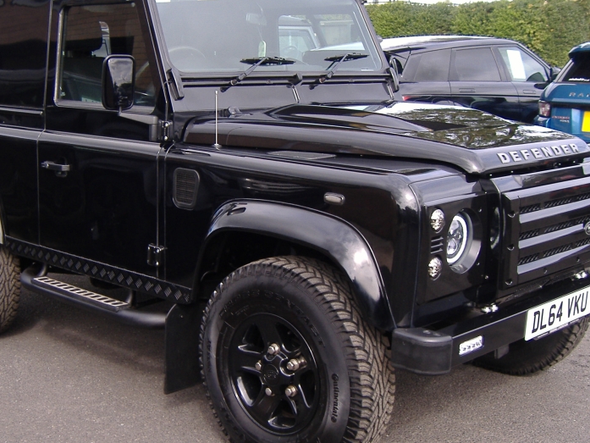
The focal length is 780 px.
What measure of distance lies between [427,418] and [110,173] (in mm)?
1905

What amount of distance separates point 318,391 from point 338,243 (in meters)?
0.58

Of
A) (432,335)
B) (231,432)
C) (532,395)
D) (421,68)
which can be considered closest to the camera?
(432,335)

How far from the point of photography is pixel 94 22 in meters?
3.88

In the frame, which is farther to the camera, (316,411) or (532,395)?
(532,395)

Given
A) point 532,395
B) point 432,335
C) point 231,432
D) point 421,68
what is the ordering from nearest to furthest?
point 432,335
point 231,432
point 532,395
point 421,68

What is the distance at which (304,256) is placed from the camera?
10.6ft

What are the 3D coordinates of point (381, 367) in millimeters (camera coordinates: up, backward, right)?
(-535, -2909, 317)

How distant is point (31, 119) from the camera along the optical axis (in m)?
4.19

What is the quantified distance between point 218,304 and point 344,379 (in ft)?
2.15

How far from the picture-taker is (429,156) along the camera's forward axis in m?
3.02

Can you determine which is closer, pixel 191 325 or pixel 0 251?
pixel 191 325

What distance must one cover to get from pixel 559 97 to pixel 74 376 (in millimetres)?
4872

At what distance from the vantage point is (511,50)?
9.90m

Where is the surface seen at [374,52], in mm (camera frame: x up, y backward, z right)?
(977, -4539, 458)

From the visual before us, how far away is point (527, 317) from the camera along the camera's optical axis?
3080mm

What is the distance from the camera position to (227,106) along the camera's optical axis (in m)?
3.72

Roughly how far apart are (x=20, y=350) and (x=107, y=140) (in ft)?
5.24

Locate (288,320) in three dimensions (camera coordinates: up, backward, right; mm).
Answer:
(-377, -2991, -27)

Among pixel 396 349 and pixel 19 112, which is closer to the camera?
pixel 396 349

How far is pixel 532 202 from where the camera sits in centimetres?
303

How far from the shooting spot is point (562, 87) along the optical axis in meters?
7.01

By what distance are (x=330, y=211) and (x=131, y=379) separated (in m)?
1.83
